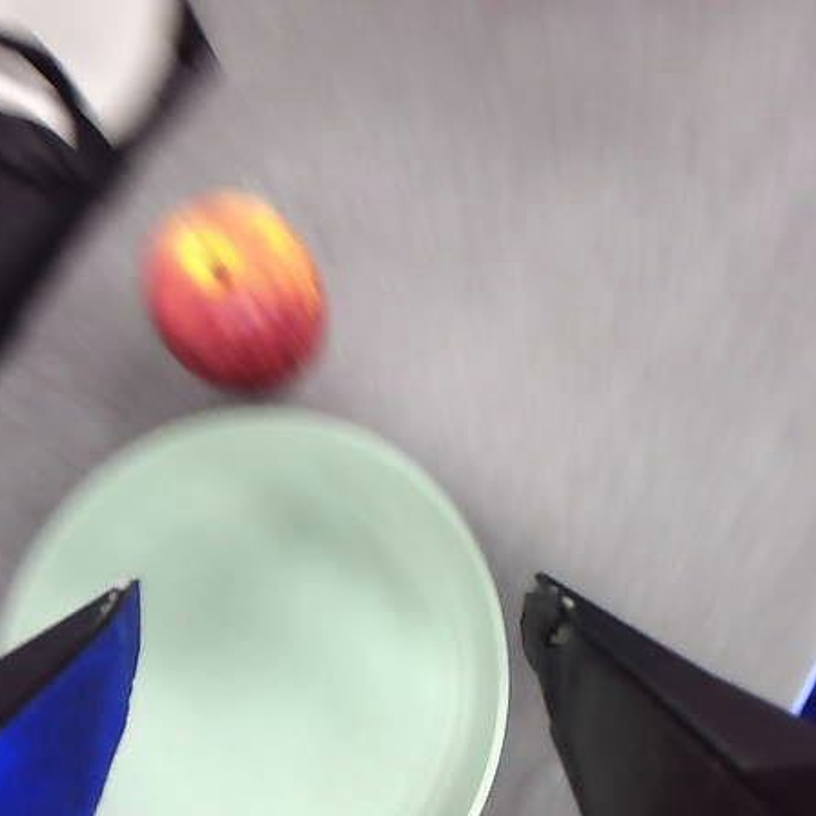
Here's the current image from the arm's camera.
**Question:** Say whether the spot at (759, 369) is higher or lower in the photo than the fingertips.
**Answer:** higher

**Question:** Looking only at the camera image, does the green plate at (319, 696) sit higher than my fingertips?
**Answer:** no

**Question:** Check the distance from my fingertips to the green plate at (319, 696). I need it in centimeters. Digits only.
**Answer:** 20.0

